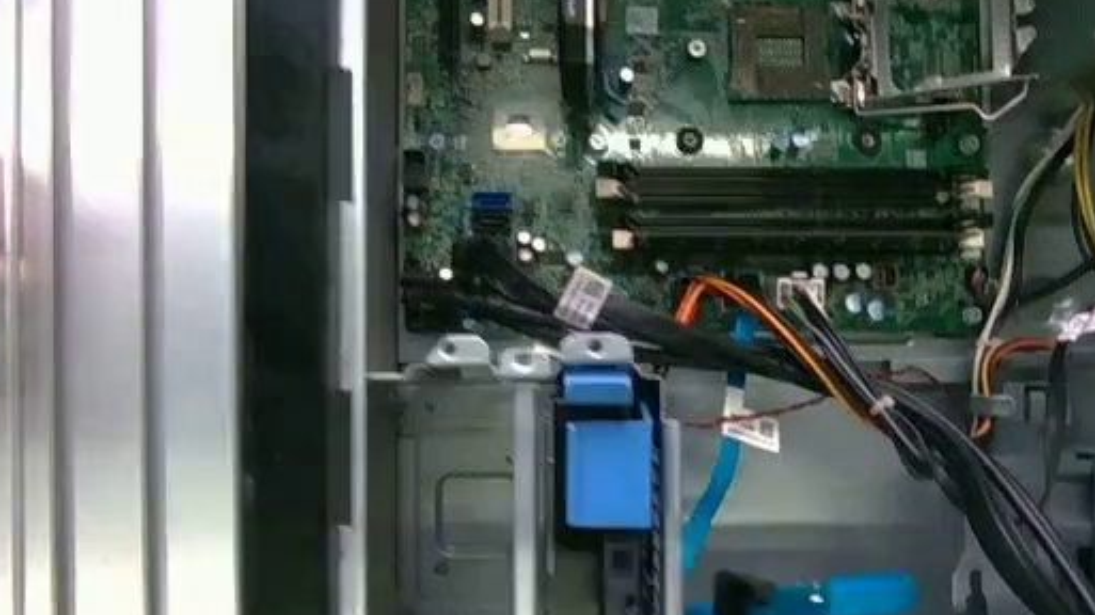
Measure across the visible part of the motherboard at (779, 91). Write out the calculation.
Actual size ~ 23.9 cm
Edges: (405, 86), (992, 94)
Size in pixels = sqrt((992 - 405)**2 + (94 - 86)**2) = 587 px
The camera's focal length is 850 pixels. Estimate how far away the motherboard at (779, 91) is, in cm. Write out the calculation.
Distance = focal length * actual size / size in pixels = 850 * 23.9 / 587 = 34.6 cm
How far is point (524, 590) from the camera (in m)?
0.212
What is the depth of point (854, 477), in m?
0.370
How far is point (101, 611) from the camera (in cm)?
36.6
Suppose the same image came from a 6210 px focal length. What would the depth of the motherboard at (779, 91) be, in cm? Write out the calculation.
Distance = focal length * actual size / size in pixels = 6210 * 23.9 / 587 = 252.8 cm
